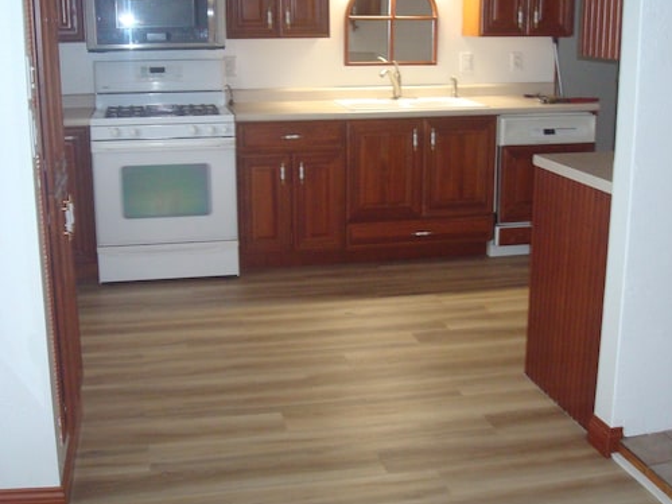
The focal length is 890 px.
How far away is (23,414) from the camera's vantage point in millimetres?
2594

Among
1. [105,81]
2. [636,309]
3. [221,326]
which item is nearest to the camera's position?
[636,309]

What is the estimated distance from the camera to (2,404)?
258cm

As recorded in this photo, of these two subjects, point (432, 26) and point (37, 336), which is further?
point (432, 26)

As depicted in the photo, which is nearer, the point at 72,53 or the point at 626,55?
the point at 626,55

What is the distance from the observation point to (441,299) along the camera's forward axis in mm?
4691

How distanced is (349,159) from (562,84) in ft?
5.80

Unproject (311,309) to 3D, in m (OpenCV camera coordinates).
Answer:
(-0.12, 0.29, 4.56)

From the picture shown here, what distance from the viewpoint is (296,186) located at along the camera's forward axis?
16.8 ft

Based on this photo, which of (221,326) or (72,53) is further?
(72,53)

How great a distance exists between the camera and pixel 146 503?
2.78 meters

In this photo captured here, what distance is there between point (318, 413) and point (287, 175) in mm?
2004

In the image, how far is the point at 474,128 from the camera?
17.2ft

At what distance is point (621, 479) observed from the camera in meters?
2.90

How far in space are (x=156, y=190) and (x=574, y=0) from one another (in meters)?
2.83

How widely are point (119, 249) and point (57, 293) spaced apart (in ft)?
6.98

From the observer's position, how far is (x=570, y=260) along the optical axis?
129 inches

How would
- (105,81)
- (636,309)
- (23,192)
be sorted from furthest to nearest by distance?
(105,81), (636,309), (23,192)

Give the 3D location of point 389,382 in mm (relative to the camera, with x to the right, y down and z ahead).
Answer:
(220, 532, 3675)

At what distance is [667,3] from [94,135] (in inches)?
121

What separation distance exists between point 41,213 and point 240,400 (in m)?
1.25

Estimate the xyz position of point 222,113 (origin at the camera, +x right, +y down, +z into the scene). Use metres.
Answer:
(-0.62, -0.76, 4.91)

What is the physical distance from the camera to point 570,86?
604 cm
